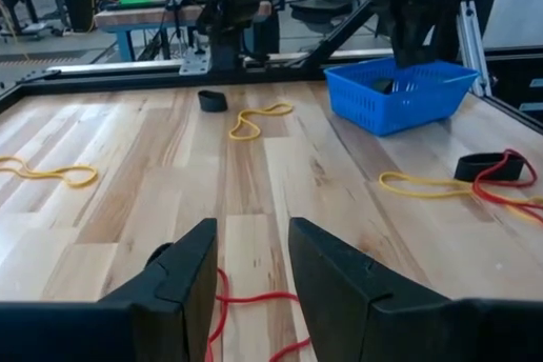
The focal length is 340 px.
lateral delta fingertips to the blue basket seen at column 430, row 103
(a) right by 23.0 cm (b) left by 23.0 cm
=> (a) right by 23.0 cm
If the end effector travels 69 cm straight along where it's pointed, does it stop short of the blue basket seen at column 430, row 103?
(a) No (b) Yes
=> (a) No
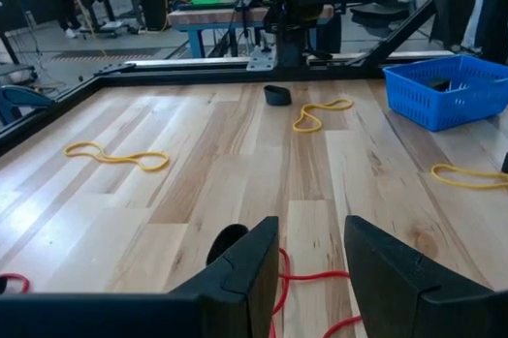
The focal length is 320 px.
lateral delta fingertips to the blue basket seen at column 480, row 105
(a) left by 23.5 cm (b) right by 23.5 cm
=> (b) right by 23.5 cm
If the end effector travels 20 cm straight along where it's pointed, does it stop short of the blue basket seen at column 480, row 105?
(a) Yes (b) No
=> (a) Yes
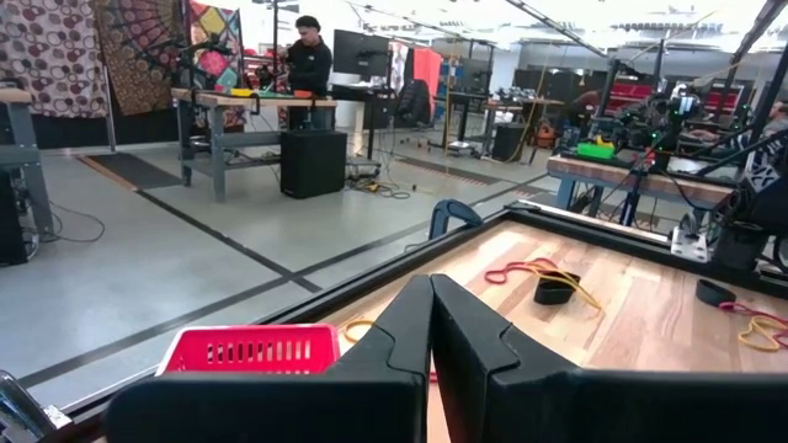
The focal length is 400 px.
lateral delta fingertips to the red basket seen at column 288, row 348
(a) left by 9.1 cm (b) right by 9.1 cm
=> (a) left by 9.1 cm
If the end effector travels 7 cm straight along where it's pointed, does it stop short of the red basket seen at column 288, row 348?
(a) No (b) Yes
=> (b) Yes
